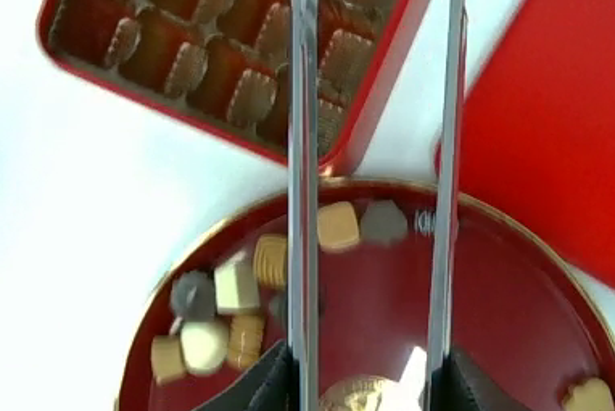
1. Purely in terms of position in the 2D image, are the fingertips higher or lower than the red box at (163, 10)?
lower
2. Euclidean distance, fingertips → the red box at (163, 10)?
304mm
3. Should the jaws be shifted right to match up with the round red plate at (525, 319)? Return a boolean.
true
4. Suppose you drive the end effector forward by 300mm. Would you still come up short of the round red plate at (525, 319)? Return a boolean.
false
